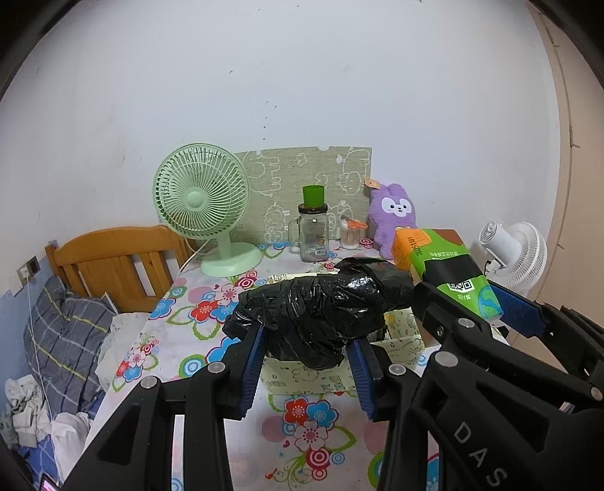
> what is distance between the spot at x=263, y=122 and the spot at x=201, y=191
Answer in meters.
0.294 meters.
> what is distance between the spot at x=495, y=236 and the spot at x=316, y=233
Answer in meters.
0.574 meters.
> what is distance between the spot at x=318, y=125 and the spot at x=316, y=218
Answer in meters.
0.271 meters.
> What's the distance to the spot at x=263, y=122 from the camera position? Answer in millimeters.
543 millimeters.
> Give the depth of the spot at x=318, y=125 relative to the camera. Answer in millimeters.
554 millimeters.
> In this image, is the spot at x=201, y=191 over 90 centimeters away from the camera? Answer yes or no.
No.
